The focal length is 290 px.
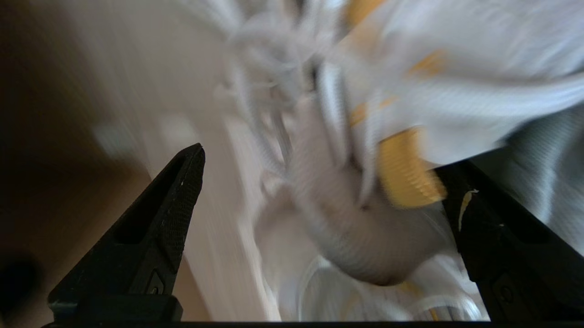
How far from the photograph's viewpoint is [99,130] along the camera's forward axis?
0.19 m

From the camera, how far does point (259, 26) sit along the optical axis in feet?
0.48

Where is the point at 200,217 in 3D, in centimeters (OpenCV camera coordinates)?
(-7.9, 4.5, 24.8)

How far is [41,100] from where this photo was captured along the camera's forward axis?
178 millimetres

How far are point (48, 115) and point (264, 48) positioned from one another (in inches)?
5.75

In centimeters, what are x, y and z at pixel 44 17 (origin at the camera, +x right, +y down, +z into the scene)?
(-13.0, -7.7, 15.1)

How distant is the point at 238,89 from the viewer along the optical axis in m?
0.17

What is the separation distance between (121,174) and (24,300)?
0.319 ft

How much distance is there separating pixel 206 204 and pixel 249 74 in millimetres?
122

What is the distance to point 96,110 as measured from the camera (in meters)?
0.18

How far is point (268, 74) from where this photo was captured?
161 mm

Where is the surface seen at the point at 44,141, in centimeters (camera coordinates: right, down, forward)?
(-16.8, -1.5, 19.5)

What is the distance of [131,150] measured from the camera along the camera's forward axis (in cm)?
20.2

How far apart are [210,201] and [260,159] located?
0.06 meters

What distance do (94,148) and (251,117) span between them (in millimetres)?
113

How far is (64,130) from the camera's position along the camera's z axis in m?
0.19

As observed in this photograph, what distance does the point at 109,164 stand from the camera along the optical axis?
0.677 feet

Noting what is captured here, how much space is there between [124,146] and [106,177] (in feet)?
0.11
